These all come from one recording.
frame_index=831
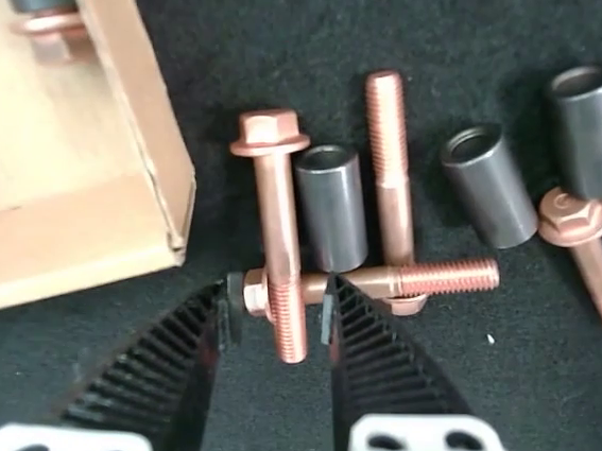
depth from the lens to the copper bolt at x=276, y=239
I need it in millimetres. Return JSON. {"estimate_mm": 134}
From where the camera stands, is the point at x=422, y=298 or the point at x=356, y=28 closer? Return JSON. {"estimate": "point at x=356, y=28"}
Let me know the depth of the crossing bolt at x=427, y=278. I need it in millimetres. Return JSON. {"estimate_mm": 146}
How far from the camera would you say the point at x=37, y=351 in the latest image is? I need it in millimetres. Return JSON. {"estimate_mm": 163}
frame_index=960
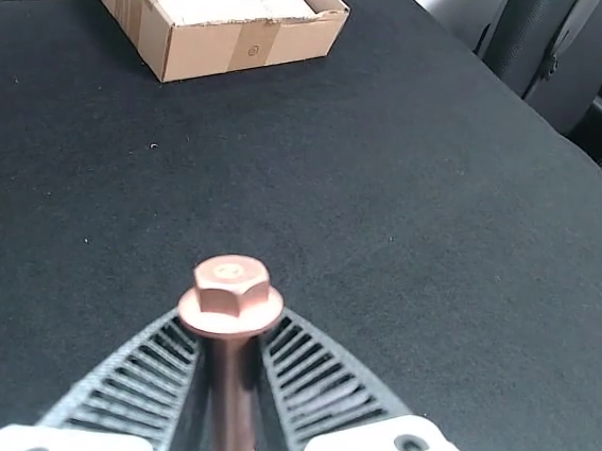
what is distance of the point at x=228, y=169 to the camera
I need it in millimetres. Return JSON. {"estimate_mm": 337}
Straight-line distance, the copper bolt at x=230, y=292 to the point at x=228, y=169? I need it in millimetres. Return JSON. {"estimate_mm": 243}
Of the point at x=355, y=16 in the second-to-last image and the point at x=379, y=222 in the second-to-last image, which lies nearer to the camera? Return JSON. {"estimate": "point at x=355, y=16 in the second-to-last image"}
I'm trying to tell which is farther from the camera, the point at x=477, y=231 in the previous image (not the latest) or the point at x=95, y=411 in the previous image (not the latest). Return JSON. {"estimate": "point at x=477, y=231 in the previous image (not the latest)"}
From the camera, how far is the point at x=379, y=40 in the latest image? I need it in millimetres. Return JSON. {"estimate_mm": 526}
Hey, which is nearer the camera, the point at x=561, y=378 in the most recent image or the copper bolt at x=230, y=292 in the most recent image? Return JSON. {"estimate": "copper bolt at x=230, y=292 in the most recent image"}
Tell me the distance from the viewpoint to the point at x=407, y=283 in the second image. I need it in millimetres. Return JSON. {"estimate_mm": 345}
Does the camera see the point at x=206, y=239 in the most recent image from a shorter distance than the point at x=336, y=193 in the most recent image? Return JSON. {"estimate": true}
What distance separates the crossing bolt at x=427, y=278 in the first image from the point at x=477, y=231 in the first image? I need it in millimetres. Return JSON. {"estimate_mm": 20}
